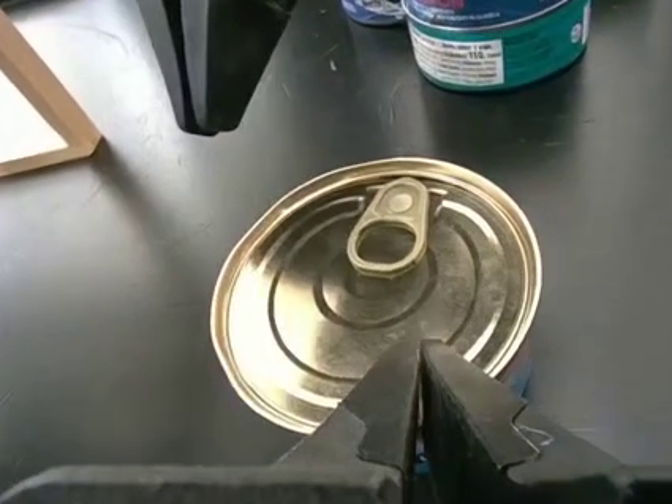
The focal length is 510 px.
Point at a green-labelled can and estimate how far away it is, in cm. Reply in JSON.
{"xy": [473, 59], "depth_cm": 22.0}
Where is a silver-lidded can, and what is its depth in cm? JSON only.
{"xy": [386, 259], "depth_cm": 13.6}
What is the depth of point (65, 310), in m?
0.22
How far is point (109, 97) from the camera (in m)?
0.33
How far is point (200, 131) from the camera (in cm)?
13.4
